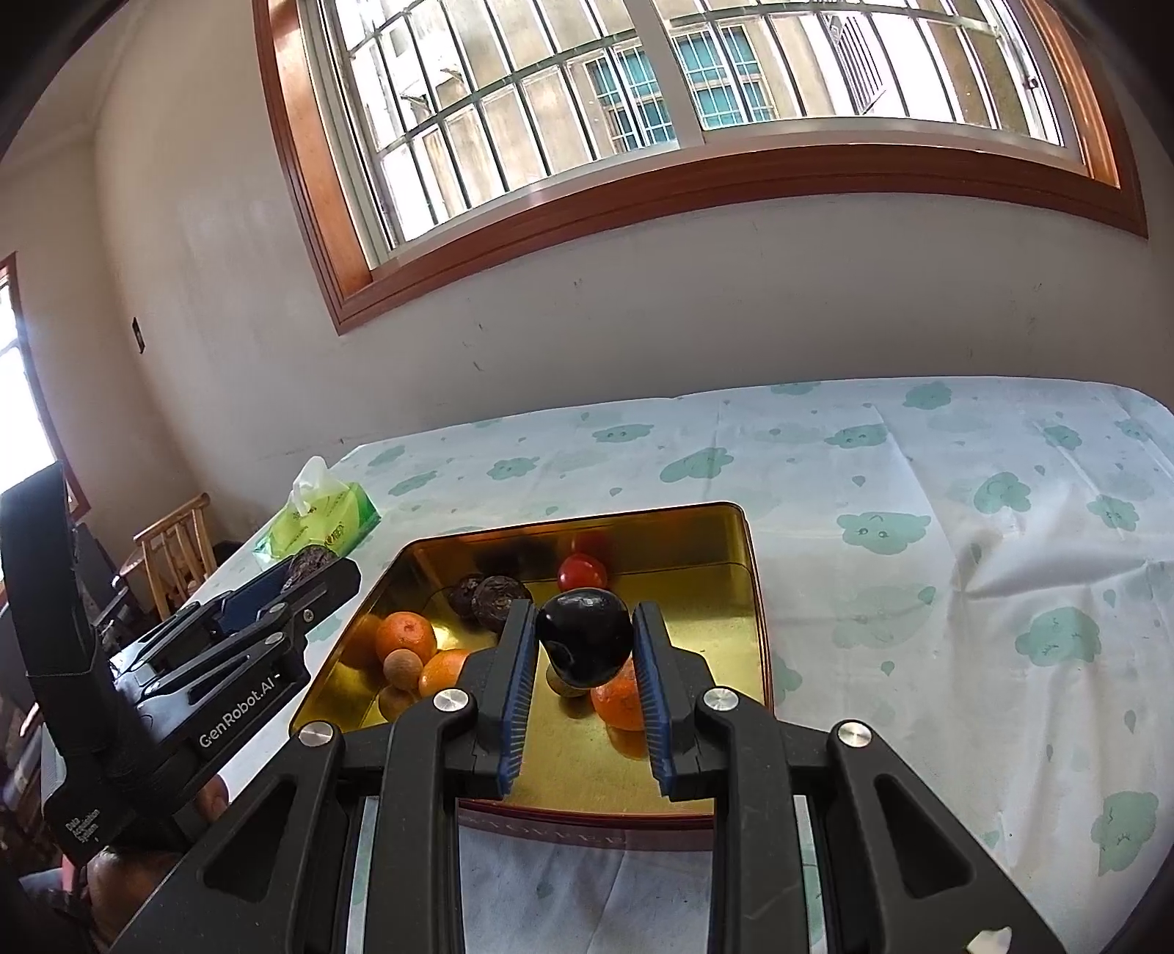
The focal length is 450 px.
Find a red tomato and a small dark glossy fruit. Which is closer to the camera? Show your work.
Red tomato: at (580, 571), depth: about 27.8 cm
Small dark glossy fruit: at (585, 627), depth: about 11.1 cm
Depths: 11.1 < 27.8
Closer to the camera: small dark glossy fruit
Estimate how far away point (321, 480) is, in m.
0.42
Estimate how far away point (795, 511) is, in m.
0.30
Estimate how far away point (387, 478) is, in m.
0.59
